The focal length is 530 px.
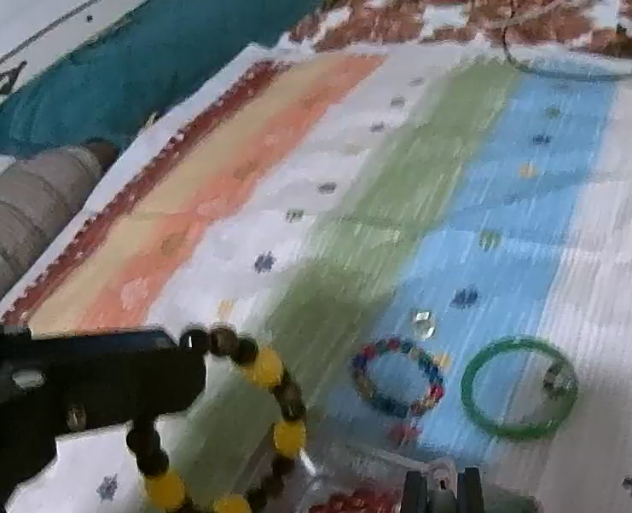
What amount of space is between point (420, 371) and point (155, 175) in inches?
20.14

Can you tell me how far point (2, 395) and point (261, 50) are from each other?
93.9 cm

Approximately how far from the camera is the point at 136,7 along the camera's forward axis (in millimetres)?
1088

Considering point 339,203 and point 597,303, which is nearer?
point 597,303

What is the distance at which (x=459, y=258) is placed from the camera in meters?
0.398

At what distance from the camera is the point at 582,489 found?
0.764 feet

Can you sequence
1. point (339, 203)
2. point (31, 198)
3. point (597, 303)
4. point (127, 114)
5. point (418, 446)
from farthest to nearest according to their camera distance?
point (127, 114)
point (31, 198)
point (339, 203)
point (597, 303)
point (418, 446)

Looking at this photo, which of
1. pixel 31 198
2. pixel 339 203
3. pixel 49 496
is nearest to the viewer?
pixel 49 496

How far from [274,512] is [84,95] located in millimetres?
786

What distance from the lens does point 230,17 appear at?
0.920 meters

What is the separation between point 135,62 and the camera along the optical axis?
0.832m

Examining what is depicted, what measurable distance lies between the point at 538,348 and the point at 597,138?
0.280m

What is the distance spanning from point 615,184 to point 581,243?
0.086m

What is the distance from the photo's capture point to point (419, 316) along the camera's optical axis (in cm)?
36.8

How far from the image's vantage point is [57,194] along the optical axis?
2.258 ft

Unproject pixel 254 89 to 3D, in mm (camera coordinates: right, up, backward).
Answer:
(-110, 274, -830)

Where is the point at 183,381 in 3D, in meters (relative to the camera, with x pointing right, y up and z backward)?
(-0.035, -0.030, -0.129)

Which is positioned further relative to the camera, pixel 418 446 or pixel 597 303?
pixel 597 303

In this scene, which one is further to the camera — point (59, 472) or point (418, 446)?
point (59, 472)

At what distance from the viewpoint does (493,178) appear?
466 millimetres

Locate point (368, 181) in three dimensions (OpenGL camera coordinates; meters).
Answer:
(0.050, 0.075, -0.519)

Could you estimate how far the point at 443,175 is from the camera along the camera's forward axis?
49.0 centimetres

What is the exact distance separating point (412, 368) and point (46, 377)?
271 mm
